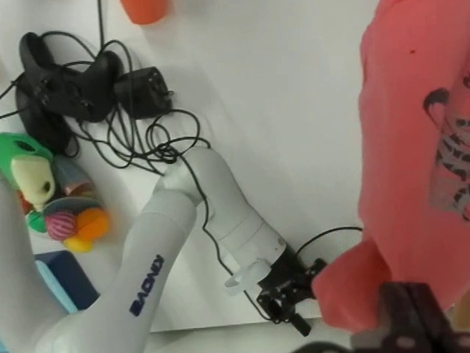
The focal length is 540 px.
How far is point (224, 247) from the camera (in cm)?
85.9
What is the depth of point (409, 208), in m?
0.169
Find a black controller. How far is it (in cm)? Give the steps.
Pixel: (74, 93)
Edges: (24, 69), (112, 91)
Size in the image = sqrt((112 - 24)^2 + (91 - 69)^2) = 91 px
Physical size ≈ 13.1 cm
Distance from the camera = focal length * physical size / size in the image = 540 * 13.1 / 91 = 77.7 cm
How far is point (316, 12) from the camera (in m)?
0.651
